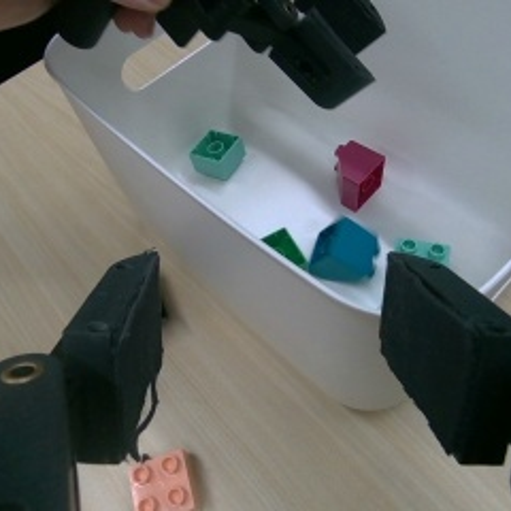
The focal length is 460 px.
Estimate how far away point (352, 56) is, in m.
0.183
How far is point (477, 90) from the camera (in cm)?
26.1
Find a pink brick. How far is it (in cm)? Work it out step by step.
Position in the image: (162, 484)
Edge pixels: (130, 487), (191, 479)
Apparent size = sqrt((191 - 130)**2 + (487 - 479)**2) = 62 px
Real size ~ 3.4 cm
Distance from the camera = focal length * real size / apparent size = 460 * 3.4 / 62 = 25.2 cm
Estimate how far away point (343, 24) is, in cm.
21.4
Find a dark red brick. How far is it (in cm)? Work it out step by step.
Position in the image: (358, 173)
Edge pixels: (359, 143), (359, 207)
Apparent size = 207 - 143 = 64 px
Real size ~ 4.5 cm
Distance from the camera = focal length * real size / apparent size = 460 * 4.5 / 64 = 32.3 cm
